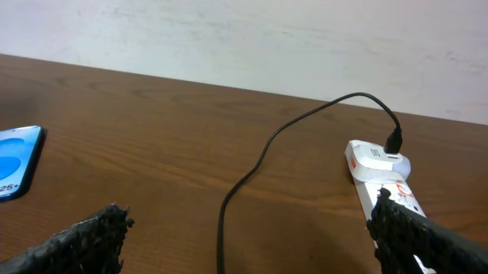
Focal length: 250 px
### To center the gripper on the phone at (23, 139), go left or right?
Left

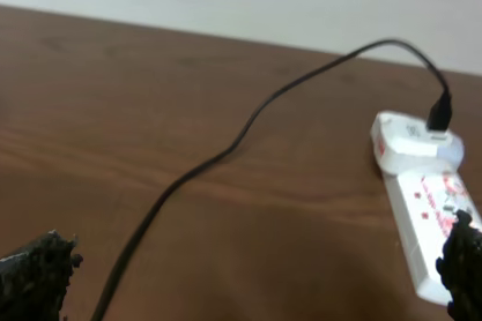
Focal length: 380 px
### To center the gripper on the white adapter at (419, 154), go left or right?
Right

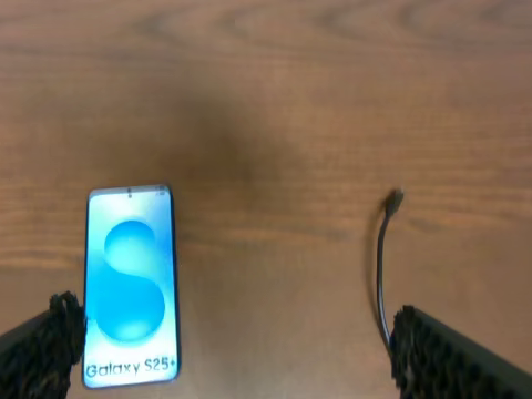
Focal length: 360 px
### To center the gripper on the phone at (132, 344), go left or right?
Left

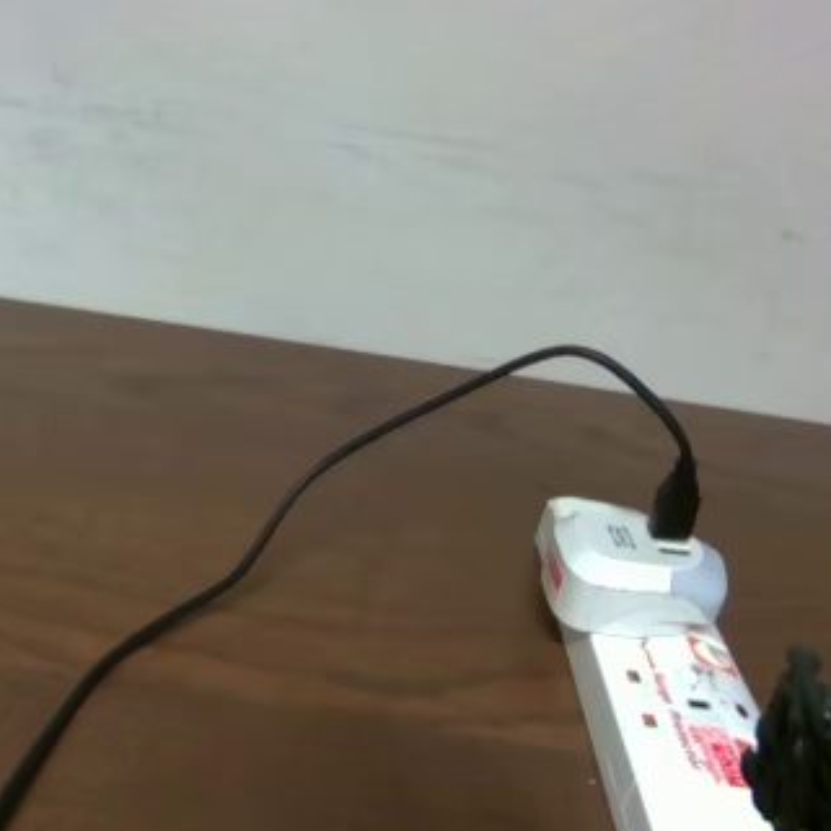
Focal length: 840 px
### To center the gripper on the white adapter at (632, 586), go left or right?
Right

